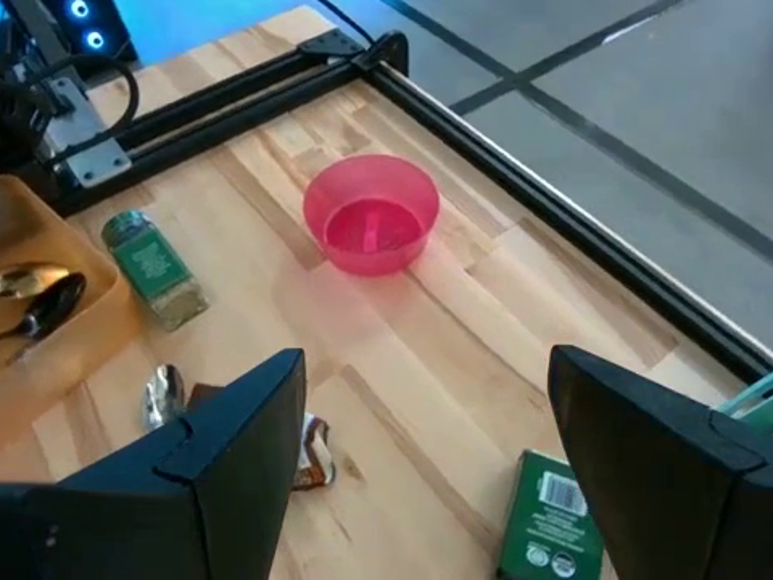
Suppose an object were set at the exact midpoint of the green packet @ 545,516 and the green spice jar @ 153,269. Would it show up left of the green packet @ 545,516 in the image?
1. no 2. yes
2
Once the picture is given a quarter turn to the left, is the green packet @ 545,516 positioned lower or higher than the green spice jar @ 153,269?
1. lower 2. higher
2
